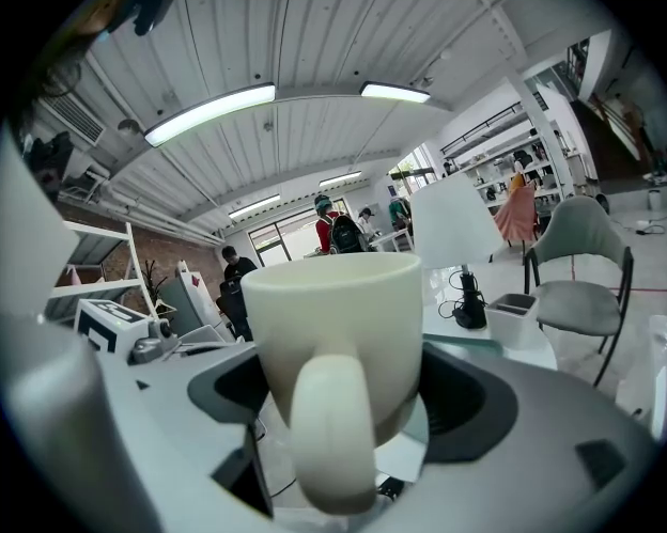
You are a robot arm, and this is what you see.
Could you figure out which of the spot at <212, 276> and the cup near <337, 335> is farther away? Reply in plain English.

The spot at <212, 276> is further.

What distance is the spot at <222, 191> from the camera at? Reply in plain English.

It's 2.64 metres away.

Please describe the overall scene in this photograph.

A pale, cream-coloured mug is held between the jaws of a gripper in the foreground, with its handle facing the camera. Behind it is a bright indoor workspace with a white table, a lamp with a white shade, chairs and shelves. Several people are visible in the background beneath a ribbed white ceiling.

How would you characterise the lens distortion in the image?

Strong fisheye distortion with dark corners.

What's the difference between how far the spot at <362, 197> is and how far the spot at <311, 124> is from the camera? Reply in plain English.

About 2.78 metres.

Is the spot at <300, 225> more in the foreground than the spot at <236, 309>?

no

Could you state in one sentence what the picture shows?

The picture shows a wide-angle view of a gripper holding a pale mug in a busy indoor workspace with furniture and several people in the background.

